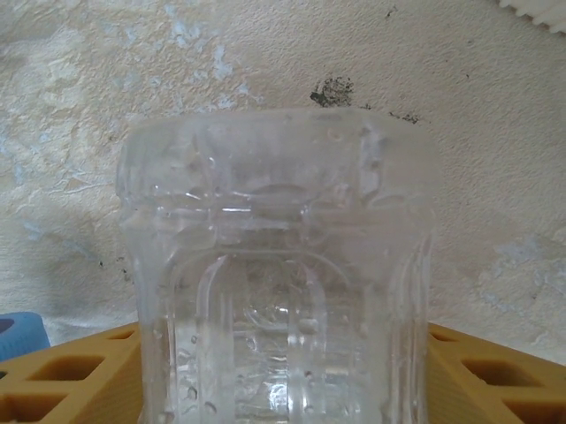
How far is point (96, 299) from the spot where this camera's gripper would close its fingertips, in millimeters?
62

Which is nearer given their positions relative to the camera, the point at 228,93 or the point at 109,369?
the point at 109,369

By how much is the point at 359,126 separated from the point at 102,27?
8.1 centimetres

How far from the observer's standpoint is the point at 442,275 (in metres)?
0.106

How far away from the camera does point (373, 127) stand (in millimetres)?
101

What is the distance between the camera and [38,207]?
0.109m

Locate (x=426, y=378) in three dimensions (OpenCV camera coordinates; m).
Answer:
(0.031, 0.036, 0.074)

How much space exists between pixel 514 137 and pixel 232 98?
8.3 cm

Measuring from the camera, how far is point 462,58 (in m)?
0.099

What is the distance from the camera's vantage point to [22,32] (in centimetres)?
10.3

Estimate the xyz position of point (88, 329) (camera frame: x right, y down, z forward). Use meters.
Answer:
(-0.062, 0.039, 0.112)

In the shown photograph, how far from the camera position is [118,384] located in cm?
6.5

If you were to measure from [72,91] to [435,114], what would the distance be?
0.356 feet

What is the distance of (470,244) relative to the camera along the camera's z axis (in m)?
0.105

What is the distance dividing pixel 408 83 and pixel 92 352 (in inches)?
4.14

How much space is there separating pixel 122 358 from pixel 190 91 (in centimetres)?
7.3

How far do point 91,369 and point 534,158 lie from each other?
0.418 ft

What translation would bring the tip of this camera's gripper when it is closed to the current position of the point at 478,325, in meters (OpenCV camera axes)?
(0.061, 0.002, 0.013)

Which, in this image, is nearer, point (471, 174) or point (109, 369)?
point (109, 369)

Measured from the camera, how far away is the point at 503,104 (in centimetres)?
10.0

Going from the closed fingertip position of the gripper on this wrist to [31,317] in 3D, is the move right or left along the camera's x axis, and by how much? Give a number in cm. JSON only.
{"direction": "left", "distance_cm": 6.6}

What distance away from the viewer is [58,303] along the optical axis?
4.40 inches

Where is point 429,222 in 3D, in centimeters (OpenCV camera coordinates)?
(4.4, 0.4, 10.4)

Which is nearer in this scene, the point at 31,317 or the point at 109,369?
the point at 109,369
